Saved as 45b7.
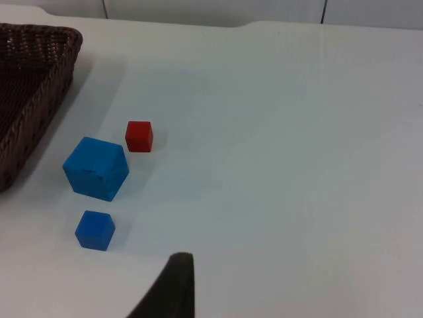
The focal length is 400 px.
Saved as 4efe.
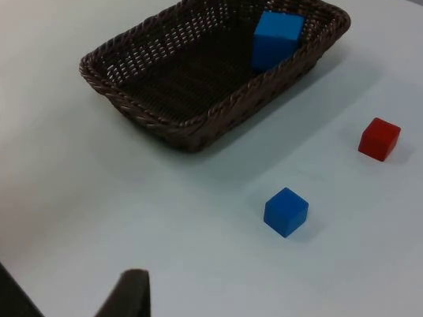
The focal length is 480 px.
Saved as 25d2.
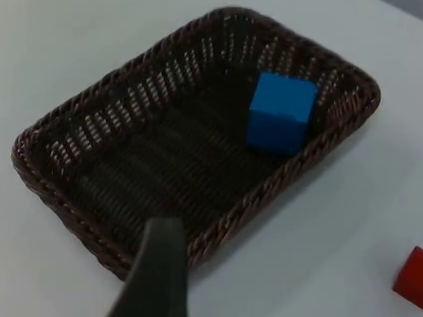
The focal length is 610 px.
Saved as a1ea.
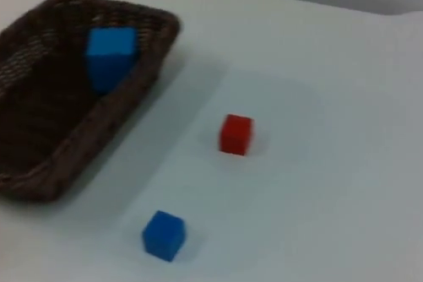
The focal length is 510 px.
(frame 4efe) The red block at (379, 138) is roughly 0.04 m across.
